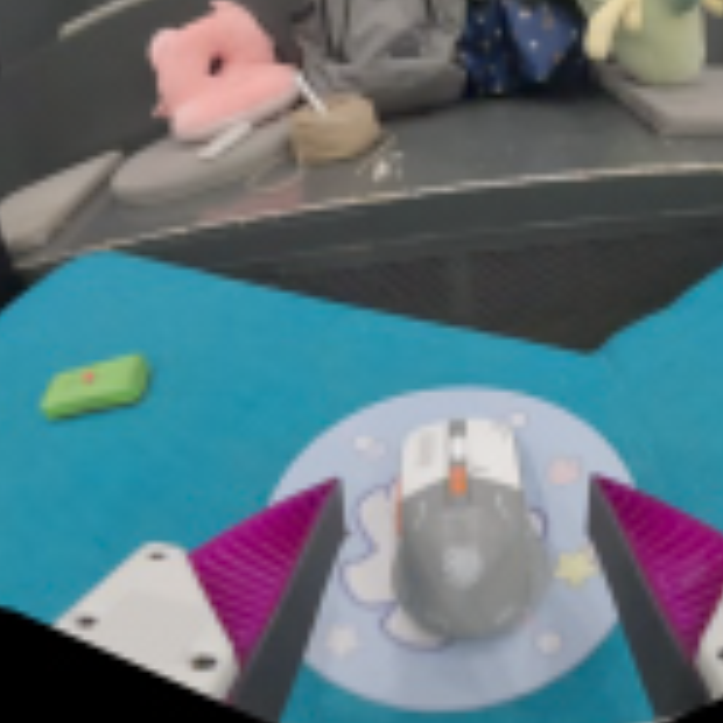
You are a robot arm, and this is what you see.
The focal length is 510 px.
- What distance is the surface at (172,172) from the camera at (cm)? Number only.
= 81.0
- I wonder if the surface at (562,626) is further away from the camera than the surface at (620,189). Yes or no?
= No.
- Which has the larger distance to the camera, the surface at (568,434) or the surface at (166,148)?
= surface at (166,148)
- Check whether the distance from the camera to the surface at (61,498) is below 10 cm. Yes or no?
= No.
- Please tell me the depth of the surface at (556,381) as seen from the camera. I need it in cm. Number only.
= 31.7
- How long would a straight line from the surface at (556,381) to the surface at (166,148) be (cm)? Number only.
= 96.4
